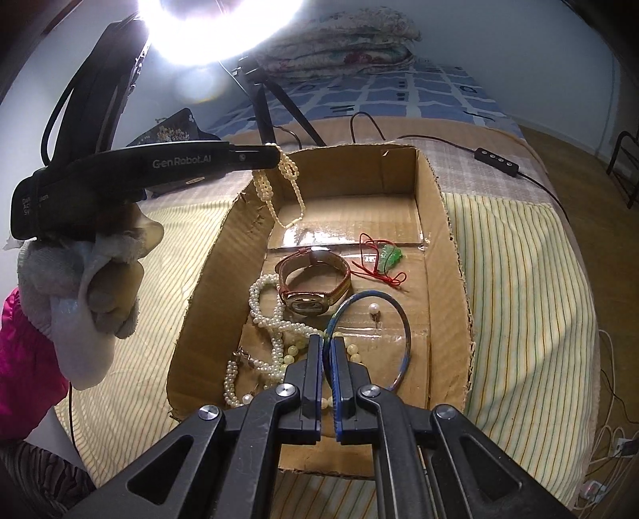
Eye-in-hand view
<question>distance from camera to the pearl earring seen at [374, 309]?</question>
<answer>Close to 0.185 m.</answer>
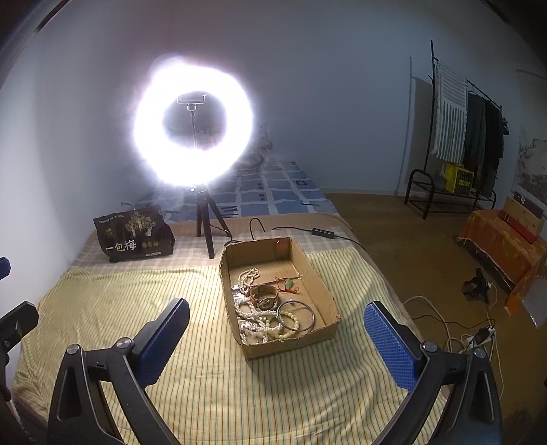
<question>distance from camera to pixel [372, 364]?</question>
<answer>Close to 0.283 m.</answer>
